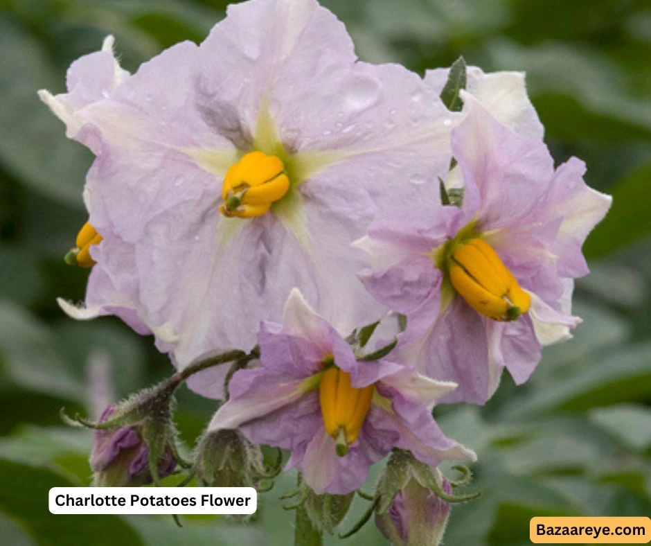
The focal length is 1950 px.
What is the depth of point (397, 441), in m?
0.21
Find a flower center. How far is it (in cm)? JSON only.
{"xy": [343, 407], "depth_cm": 20.6}
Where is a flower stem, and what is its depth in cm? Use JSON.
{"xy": [215, 362], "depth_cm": 21.8}
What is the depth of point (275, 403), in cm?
20.9
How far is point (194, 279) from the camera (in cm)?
21.2
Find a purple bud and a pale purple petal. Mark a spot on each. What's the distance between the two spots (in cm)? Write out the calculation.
Purple bud: at (124, 456), depth: about 22.4 cm
Pale purple petal: at (501, 168), depth: about 20.6 cm
Offset in the image plane: about 5.3 cm
Depth offset = 22.4 - 20.6 = 1.8 cm
Total distance = sqrt(offset in the image plane^2 + depth offset^2) = sqrt(5.3^2 + 1.8^2) = 5.6 cm
